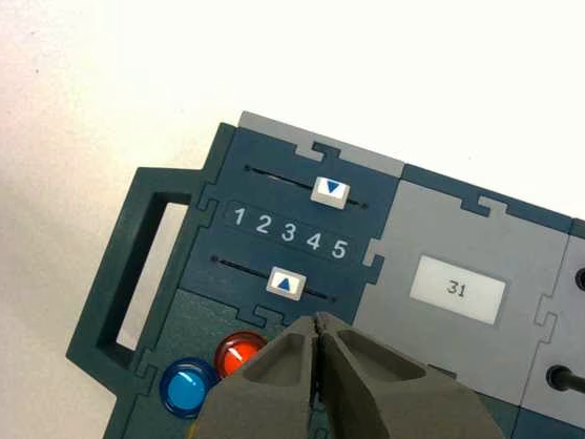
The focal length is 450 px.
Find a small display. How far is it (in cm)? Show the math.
Location: (458, 287)
Opposite edges: (415, 276), (499, 304)
Size in the image = sqrt((499 - 415)**2 + (304 - 276)**2) = 89 px
True size ~ 4.8 cm
Depth = focal length * true size / size in the image = 450 * 4.8 / 89 = 24.3 cm
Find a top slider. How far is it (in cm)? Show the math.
Location: (330, 188)
Opposite edges: (313, 187), (347, 198)
Size in the image = sqrt((347 - 313)**2 + (198 - 187)**2) = 36 px
True size ~ 1.9 cm
Depth = focal length * true size / size in the image = 450 * 1.9 / 36 = 23.8 cm
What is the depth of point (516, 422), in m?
0.236
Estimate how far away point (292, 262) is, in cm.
24.9
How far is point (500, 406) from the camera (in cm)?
23.8
